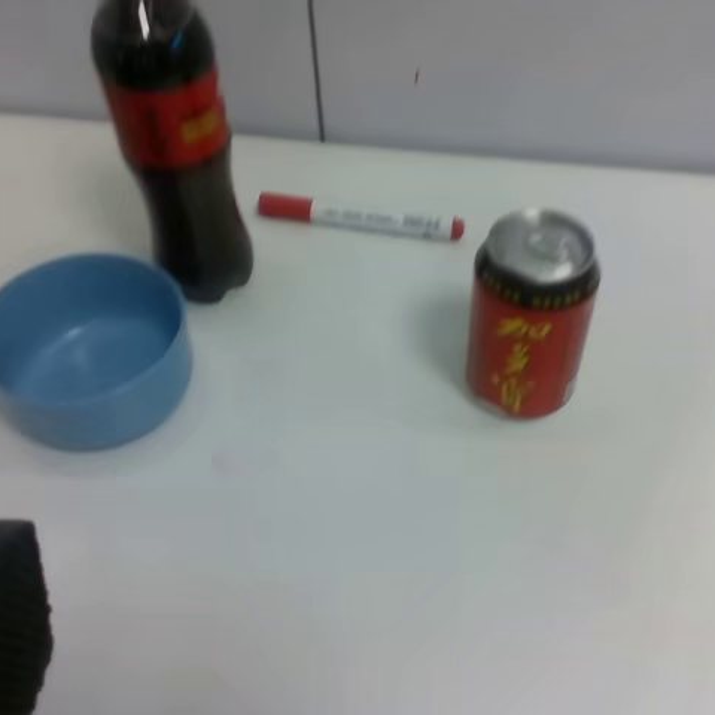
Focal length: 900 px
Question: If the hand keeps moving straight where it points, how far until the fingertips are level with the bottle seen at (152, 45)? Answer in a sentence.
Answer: Counting only the direction the gripper points, the bottle seen at (152, 45) is ahead of the jaw tips by 37.1 cm.

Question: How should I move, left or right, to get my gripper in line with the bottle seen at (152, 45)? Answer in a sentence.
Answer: Aligning the TCP with the bottle seen at (152, 45) requires a shift to the left.

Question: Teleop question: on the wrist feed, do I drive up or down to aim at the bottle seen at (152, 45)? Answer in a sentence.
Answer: In the camera picture, the jaws need to travel toward the bottle seen at (152, 45) by going up.

